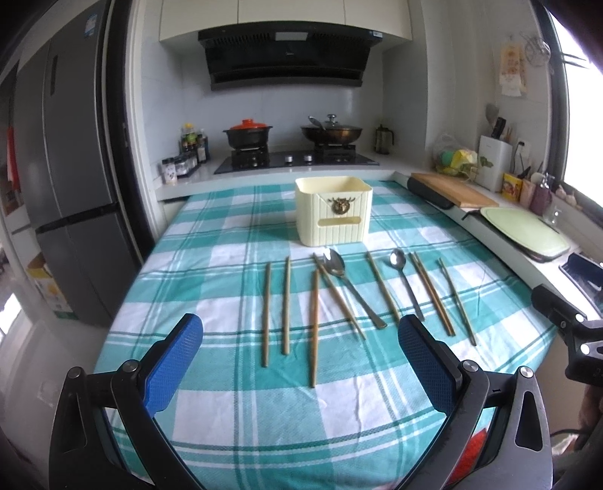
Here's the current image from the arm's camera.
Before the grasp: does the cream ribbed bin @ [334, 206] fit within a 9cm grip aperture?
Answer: No.
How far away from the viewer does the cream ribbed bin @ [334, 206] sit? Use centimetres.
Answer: Depth: 47cm.
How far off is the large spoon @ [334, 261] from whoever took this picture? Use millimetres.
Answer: Estimated at 446mm.
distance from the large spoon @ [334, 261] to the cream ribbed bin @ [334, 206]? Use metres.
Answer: Estimated: 0.11m.
